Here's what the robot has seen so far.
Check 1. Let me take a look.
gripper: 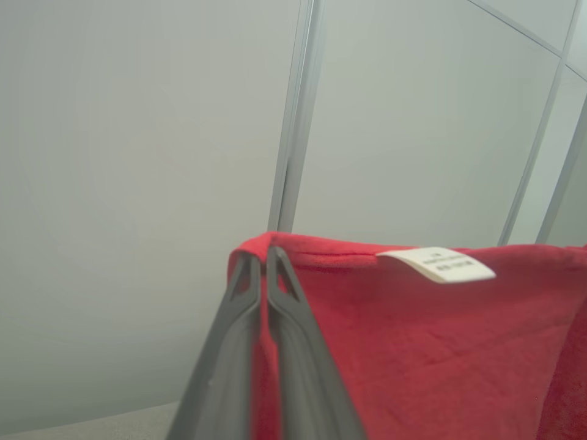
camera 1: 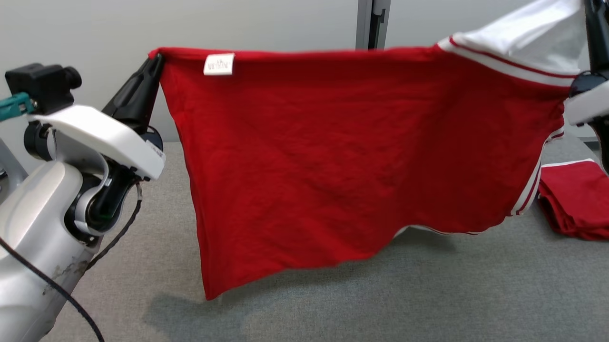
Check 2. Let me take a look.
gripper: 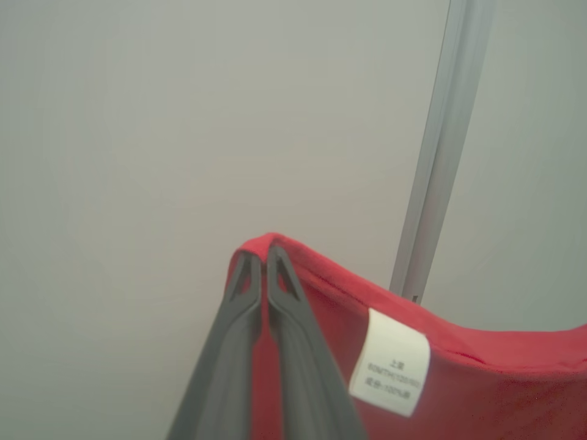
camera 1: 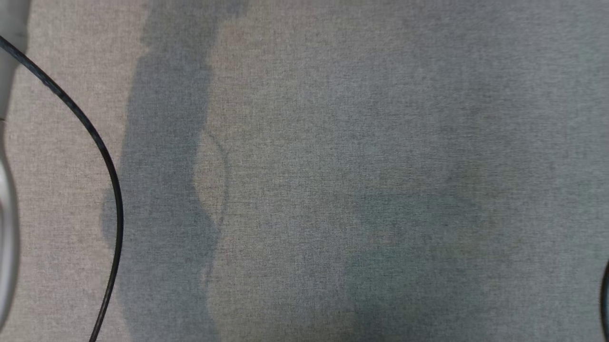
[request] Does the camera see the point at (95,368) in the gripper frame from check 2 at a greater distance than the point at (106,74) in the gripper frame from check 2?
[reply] Yes
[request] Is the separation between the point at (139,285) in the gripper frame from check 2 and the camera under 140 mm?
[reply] No
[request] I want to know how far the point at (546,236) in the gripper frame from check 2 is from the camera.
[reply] ~525 mm
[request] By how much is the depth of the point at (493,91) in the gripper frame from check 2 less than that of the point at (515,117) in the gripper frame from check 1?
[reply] 656 mm
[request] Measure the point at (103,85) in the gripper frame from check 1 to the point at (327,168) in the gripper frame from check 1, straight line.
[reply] ~502 mm
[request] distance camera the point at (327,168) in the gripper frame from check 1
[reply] ~758 mm
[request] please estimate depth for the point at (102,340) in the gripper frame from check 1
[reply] ~590 mm
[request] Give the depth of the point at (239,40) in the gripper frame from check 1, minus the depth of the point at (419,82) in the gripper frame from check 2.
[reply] 188 mm
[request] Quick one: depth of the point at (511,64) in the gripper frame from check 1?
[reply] ~973 mm
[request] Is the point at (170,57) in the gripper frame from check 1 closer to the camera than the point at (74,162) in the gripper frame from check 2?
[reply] No
